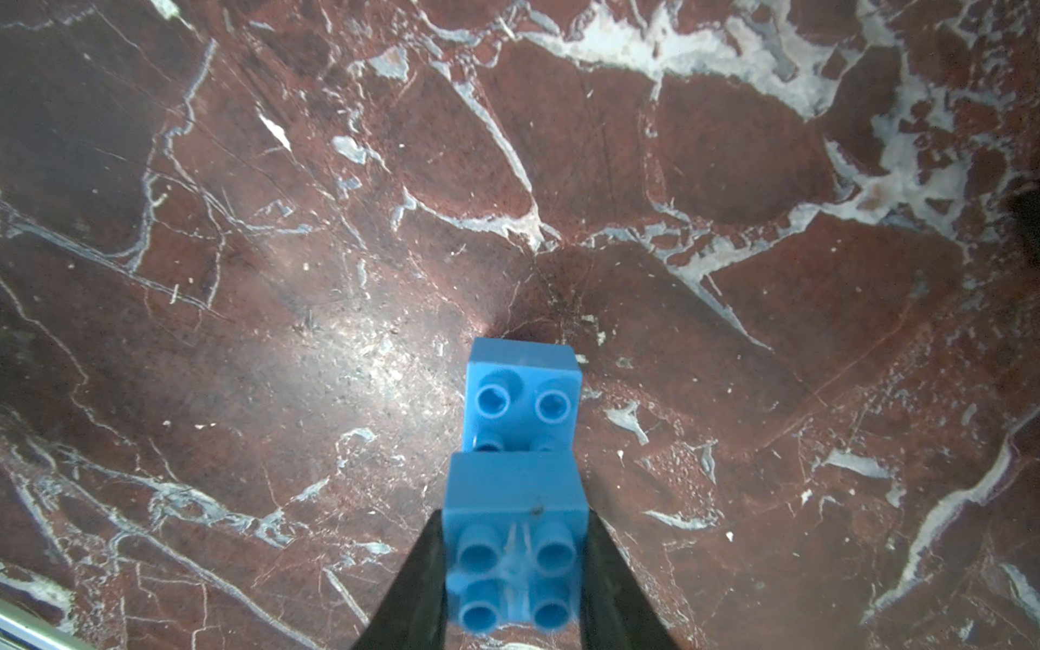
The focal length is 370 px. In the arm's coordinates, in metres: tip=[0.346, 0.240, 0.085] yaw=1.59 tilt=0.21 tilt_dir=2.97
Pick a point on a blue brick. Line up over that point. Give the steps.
Blue brick: pixel (514, 497)
Spot straight below the gripper: (513, 527)
Error right in the picture ≈ -0.001 m
Error up in the picture ≈ 0.016 m
Picture right, in the arm's axes = (cos(yaw), sin(yaw)) = (cos(1.59), sin(1.59)) = (-0.019, 1.000)
Picture up, in the arm's axes = (-sin(yaw), cos(yaw)) = (-1.000, -0.019)
Move = error right × picture right + error up × picture up = -0.001 × (-0.019, 1.000) + 0.016 × (-1.000, -0.019) = (-0.016, -0.001) m
Target = tip + move = (0.346, 0.240) + (-0.016, -0.001) = (0.330, 0.239) m
Distance to move = √((-0.016)² + (-0.001)²) = 0.016 m
Lined up already (within 0.02 m)? 0.016 < 0.02, so yes
